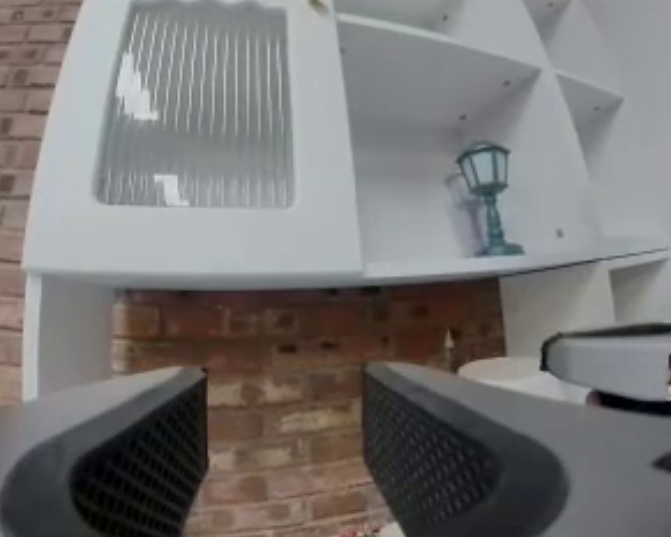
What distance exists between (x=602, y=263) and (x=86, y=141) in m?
0.675

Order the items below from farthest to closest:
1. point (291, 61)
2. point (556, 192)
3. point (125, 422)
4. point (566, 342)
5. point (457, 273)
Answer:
point (556, 192) > point (457, 273) > point (291, 61) > point (566, 342) > point (125, 422)

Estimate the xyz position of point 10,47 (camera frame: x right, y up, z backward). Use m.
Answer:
(-0.700, 0.446, -0.451)

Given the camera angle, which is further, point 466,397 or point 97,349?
point 97,349

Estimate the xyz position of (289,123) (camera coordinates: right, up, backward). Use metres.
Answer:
(-0.043, 0.142, -0.317)

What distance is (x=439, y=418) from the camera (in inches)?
3.44

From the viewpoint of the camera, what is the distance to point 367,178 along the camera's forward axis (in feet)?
2.081

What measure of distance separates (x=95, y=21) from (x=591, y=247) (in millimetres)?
711

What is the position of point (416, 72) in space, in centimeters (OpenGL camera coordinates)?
(13.9, 30.7, -49.8)

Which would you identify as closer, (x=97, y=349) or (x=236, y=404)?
(x=97, y=349)

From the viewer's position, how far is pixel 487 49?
1.491ft

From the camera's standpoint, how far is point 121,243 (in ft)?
0.835

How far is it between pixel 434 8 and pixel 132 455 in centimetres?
94.1

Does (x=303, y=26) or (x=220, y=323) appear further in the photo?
(x=220, y=323)

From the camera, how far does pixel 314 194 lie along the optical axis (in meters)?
0.313

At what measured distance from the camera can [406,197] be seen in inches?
25.96

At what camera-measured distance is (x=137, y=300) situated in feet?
1.757

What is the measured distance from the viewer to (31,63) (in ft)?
1.547

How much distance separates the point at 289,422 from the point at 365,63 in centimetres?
61.1

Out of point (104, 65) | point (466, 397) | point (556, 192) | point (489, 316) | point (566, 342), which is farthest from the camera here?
point (489, 316)

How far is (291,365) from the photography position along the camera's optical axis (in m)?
0.621

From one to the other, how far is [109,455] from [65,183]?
0.909 feet

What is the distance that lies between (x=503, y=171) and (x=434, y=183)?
205mm
